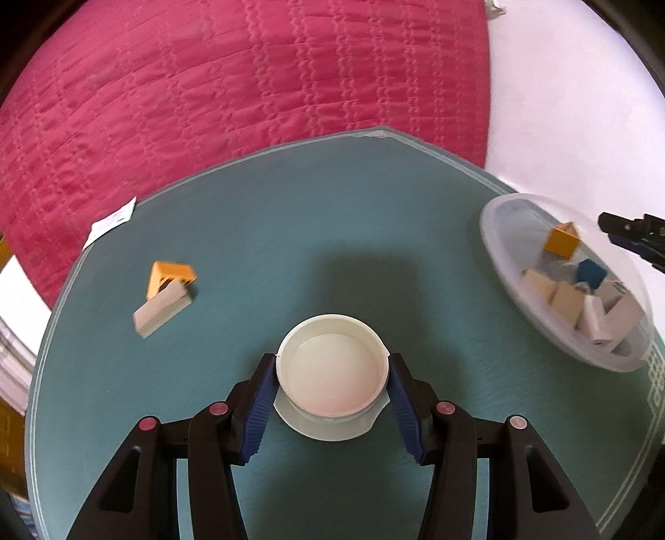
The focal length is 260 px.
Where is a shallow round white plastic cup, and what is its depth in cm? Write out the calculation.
Position in the image: (331, 360)
Edge pixels: (277, 376), (387, 377)
Span in pixels = sqrt((387 - 277)^2 + (377 - 376)^2) = 110 px
Physical span: about 4.7 cm
Depth = focal length * physical span / span in pixels = 260 * 4.7 / 110 = 11.1 cm
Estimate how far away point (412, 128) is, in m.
0.61
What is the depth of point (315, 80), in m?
0.45
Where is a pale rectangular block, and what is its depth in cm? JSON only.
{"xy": [174, 298], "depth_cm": 19.1}
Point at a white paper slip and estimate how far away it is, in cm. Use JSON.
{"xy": [121, 216], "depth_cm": 39.0}
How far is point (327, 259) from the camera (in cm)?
22.5
